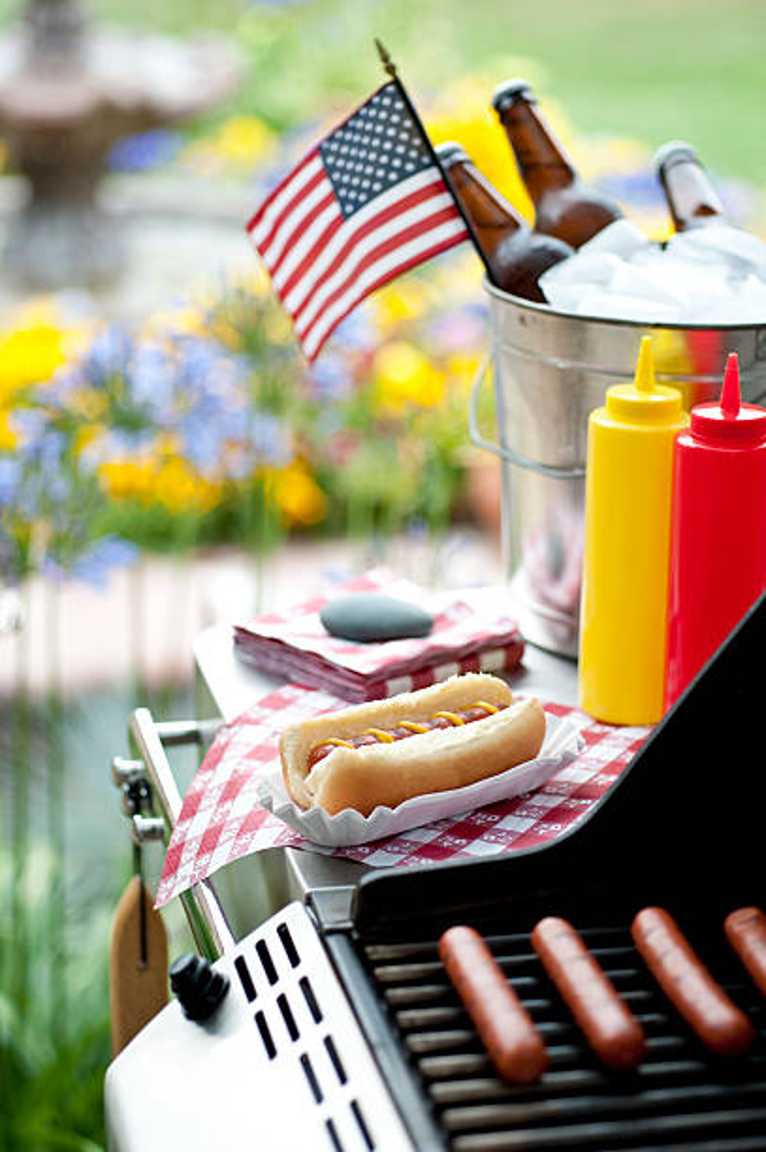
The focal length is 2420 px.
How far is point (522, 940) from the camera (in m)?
1.18
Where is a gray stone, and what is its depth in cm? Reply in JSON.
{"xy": [375, 618], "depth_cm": 150.4}
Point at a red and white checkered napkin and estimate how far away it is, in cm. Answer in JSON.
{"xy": [450, 838], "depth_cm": 130.5}
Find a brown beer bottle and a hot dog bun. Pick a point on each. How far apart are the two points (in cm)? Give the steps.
Brown beer bottle: pixel (550, 170), depth ≈ 160.6 cm
Hot dog bun: pixel (411, 755), depth ≈ 130.6 cm
Offset across the image ≈ 37.9 cm
Depth offset = 160.6 - 130.6 = 30.0 cm
Distance = sqrt(offset across the image^2 + depth offset^2) = sqrt(37.9^2 + 30.0^2) = 48.3 cm
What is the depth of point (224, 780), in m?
1.37
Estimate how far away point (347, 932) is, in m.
1.20
